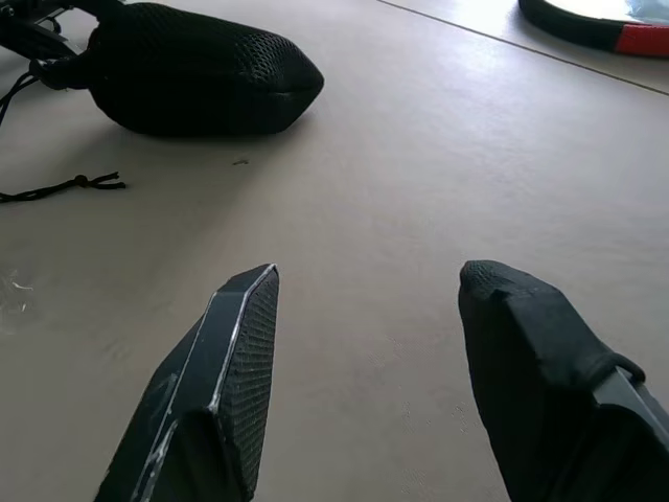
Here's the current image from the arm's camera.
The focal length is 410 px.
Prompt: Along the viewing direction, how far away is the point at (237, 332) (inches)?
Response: 2.7 inches

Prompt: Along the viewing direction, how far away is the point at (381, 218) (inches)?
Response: 6.9 inches

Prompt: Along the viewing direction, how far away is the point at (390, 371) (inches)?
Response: 4.9 inches

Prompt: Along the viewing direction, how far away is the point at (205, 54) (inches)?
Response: 8.0 inches

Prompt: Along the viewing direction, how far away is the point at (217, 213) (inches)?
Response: 7.4 inches

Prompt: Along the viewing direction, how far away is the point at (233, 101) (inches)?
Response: 8.2 inches

